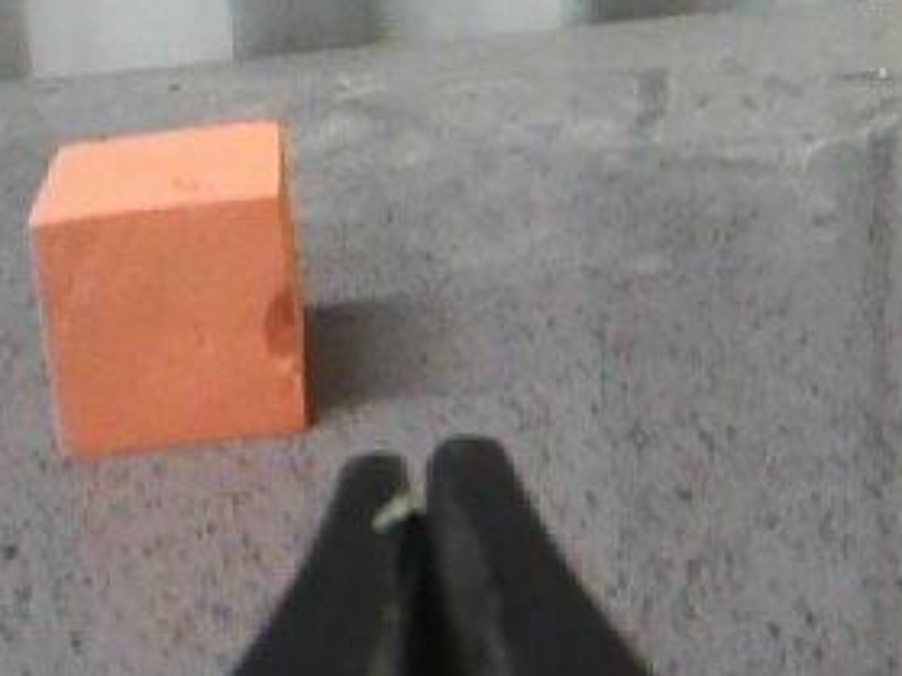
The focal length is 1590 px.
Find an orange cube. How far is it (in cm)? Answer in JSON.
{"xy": [163, 244], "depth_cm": 37.4}
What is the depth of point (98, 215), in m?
0.37
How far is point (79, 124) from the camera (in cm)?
66.6
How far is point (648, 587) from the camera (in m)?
0.32
